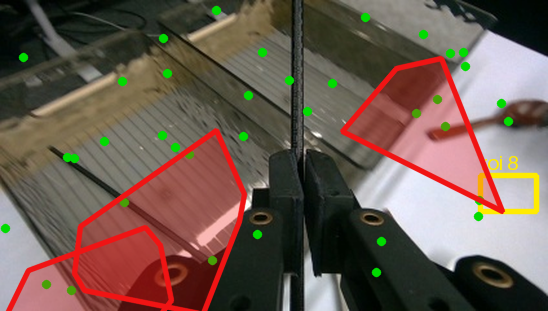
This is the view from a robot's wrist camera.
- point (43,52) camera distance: 124.4 cm
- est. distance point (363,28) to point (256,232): 32.7 cm
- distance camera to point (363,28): 32.5 cm
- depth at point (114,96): 30.0 cm
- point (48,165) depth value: 26.4 cm
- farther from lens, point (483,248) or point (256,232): Point (483,248)
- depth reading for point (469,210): 28.8 cm
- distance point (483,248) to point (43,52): 166.6 cm
